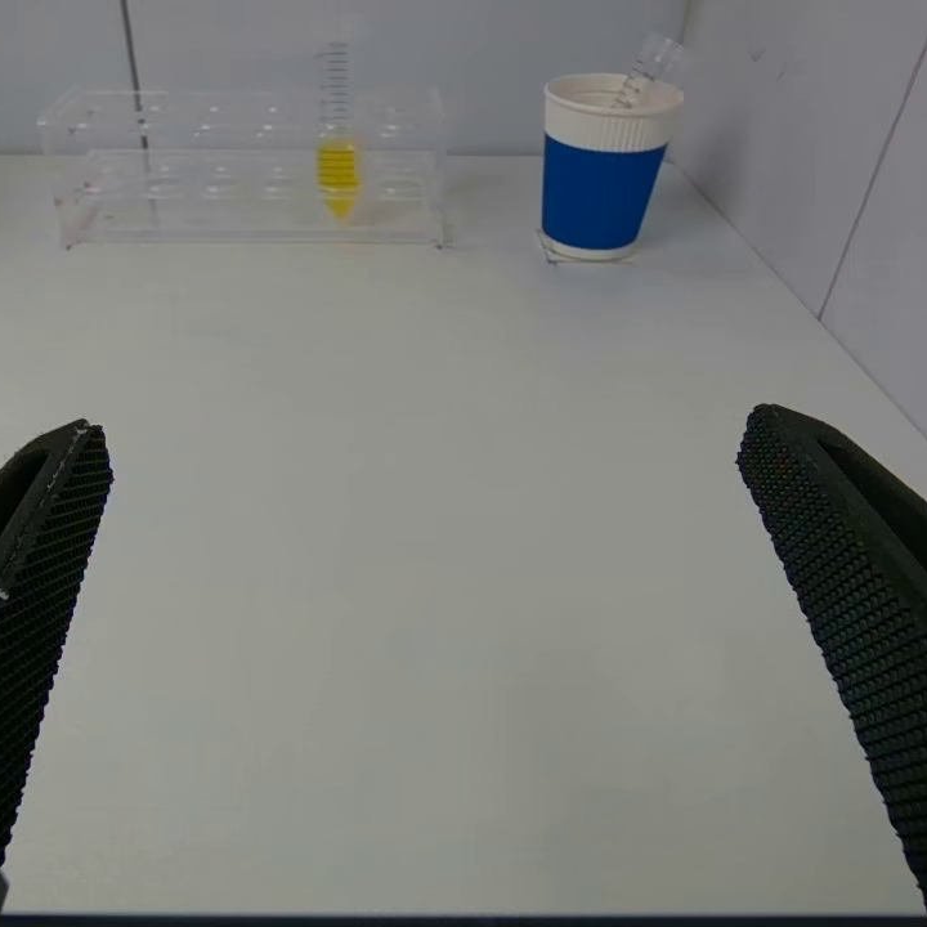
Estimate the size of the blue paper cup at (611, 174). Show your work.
True size ≈ 10.8 cm
Edges: (609, 259), (614, 75)
Size in pixels = √((614 - 609)² + (259 - 75)²) = 184 px
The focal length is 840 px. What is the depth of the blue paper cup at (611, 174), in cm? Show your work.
Distance = focal length · true size / size in pixels = 840 · 10.8 / 184 = 49.3 cm
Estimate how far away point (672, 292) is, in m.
0.475
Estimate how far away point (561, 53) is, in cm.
61.6
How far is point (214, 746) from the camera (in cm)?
24.4
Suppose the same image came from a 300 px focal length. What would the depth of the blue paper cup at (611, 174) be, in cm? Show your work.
Distance = focal length · true size / size in pixels = 300 · 10.8 / 184 = 17.6 cm
